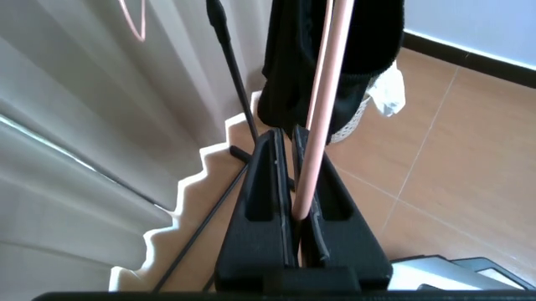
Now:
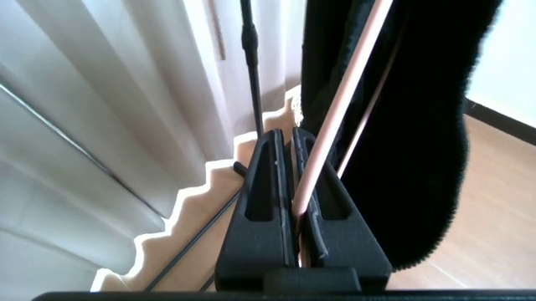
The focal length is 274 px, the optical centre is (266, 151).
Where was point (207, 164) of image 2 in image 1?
[201, 150]
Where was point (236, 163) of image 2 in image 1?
[232, 147]
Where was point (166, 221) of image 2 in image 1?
[172, 214]
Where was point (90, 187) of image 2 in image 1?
[87, 191]
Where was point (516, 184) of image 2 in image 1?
[515, 129]
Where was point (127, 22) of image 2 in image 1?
[88, 16]
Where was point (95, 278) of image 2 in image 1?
[110, 276]
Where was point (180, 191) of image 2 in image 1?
[180, 182]
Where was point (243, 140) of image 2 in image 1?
[233, 123]
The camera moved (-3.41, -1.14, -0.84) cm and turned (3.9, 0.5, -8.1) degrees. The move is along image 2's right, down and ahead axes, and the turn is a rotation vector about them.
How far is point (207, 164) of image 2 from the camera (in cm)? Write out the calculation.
Match in image 1: (201, 150)
Lens distortion: small
Without the rotation = (201, 150) rotated by (-3.9, -0.5, 8.1) degrees = (198, 159)
Parallax in x = 198 - 207 = -9 px, too small to triangulate
Depth ≈ 123.2 cm
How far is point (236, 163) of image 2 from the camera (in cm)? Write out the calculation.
Match in image 1: (232, 147)
Lens distortion: small
Without the rotation = (232, 147) rotated by (-3.9, -0.5, 8.1) degrees = (229, 161)
Parallax in x = 229 - 236 = -7 px, too small to triangulate
Depth ≈ 131.2 cm
